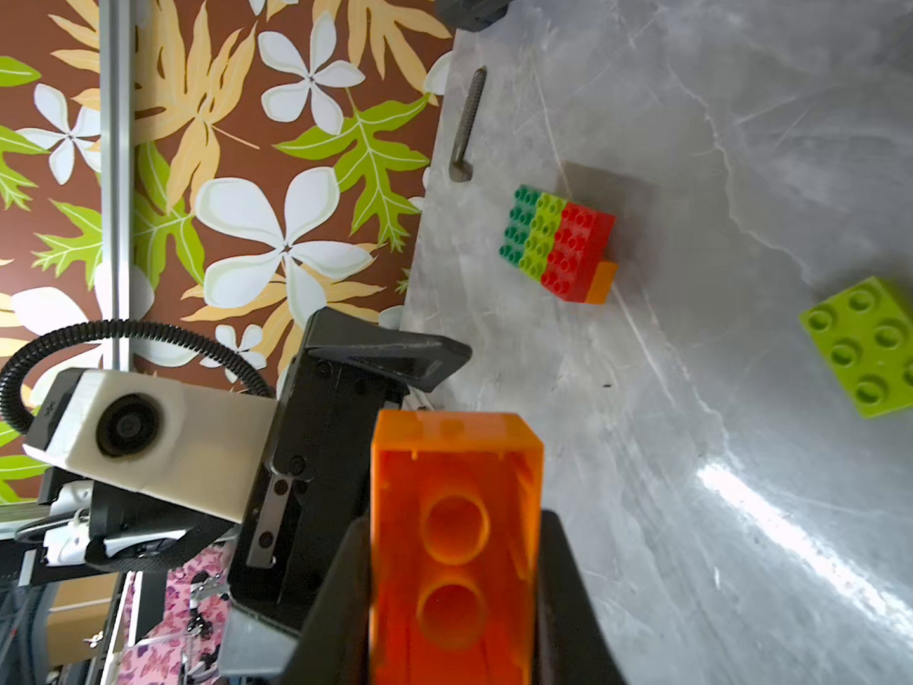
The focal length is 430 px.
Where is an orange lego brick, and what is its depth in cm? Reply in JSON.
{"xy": [455, 466], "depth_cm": 7.8}
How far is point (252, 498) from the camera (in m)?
0.185
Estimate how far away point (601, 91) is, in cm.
34.5
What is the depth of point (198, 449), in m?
0.173
